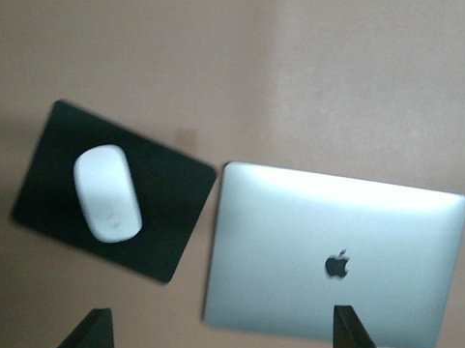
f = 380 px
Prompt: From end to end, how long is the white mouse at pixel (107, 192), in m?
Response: ~0.111 metres

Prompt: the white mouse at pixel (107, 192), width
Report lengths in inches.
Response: ~2.5 inches

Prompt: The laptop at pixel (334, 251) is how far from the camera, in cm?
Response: ~46.0 centimetres

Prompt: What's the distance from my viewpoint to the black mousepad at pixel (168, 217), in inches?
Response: ~17.9 inches

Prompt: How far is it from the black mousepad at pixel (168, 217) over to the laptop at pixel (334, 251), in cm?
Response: ~20.7 centimetres

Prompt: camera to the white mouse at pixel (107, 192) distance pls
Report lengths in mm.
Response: ~426 millimetres

